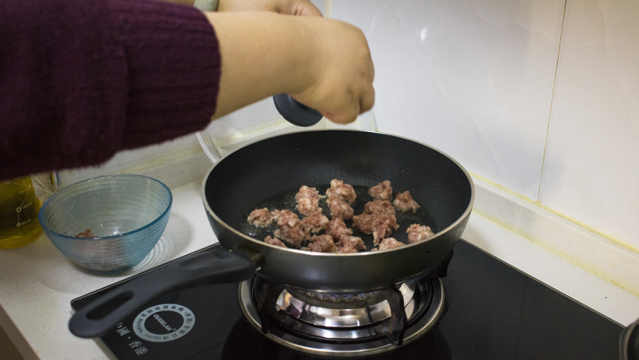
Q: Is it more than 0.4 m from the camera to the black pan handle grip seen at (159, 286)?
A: Yes
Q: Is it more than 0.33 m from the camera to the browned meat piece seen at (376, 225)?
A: Yes
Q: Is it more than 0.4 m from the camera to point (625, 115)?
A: Yes
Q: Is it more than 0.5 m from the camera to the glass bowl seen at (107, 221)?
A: Yes
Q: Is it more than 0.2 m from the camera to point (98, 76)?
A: Yes
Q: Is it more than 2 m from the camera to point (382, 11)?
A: No
